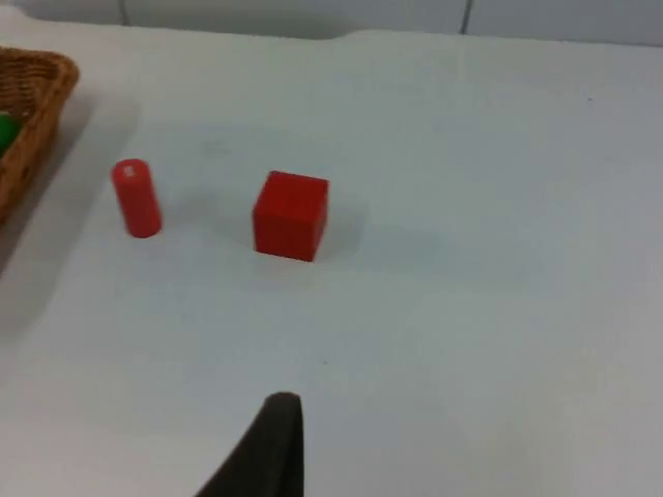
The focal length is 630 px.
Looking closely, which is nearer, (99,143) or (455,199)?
(455,199)

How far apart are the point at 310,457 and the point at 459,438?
0.10 meters

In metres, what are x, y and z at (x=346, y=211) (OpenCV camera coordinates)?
(0.014, -0.047, 0.541)

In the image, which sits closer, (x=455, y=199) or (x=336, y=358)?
(x=336, y=358)

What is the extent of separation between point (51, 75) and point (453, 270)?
0.40 metres

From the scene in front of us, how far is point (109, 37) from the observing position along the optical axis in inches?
28.29

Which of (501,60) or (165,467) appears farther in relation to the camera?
(501,60)

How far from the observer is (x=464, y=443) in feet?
1.33

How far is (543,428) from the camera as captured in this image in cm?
41.3

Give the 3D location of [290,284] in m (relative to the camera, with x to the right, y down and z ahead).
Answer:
(-0.031, 0.014, 0.488)

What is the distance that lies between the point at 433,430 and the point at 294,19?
0.53m

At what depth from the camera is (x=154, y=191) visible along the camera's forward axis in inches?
21.87

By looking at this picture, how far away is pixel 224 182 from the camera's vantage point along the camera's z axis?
0.56 metres

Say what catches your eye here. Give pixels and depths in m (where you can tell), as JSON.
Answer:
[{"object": "ball", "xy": [7, 132]}, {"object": "cylinder", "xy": [136, 199], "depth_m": 0.487}]

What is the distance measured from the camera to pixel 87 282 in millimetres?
488

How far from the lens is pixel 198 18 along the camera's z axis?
75.9cm

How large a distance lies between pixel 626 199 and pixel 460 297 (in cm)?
19.3

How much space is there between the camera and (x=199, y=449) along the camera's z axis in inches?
15.80
